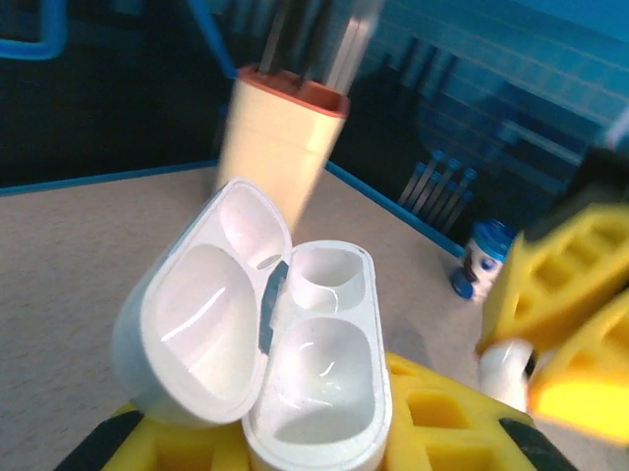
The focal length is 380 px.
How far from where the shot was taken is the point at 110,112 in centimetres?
50.9

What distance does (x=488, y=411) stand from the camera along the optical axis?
6.3 cm

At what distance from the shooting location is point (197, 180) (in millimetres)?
608

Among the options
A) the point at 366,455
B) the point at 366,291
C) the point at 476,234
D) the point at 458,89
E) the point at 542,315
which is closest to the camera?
the point at 366,455

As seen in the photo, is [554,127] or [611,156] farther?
[554,127]

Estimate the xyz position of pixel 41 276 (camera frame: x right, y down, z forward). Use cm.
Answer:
(-26.1, 4.0, 36.2)

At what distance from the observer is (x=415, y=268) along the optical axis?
62.5 cm

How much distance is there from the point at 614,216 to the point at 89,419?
13.21 inches

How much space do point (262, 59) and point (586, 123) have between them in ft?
1.722

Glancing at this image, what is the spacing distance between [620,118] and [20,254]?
817mm

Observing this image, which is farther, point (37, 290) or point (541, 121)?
point (541, 121)

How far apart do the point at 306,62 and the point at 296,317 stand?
45.5 cm

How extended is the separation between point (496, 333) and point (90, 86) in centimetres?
53.3

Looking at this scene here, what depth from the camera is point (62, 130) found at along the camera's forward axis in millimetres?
475

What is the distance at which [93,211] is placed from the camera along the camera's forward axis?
0.461 metres

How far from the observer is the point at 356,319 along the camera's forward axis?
0.069m

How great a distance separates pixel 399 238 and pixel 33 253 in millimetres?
535

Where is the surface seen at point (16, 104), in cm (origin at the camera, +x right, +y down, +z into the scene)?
(-33.2, -14.5, 42.2)

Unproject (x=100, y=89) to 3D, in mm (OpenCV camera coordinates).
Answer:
(-272, -185, 482)

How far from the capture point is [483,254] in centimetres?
55.6

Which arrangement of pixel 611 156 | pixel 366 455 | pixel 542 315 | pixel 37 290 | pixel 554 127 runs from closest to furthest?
pixel 366 455 → pixel 542 315 → pixel 611 156 → pixel 37 290 → pixel 554 127

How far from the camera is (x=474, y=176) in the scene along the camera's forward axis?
731 mm

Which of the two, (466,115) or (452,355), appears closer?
(452,355)
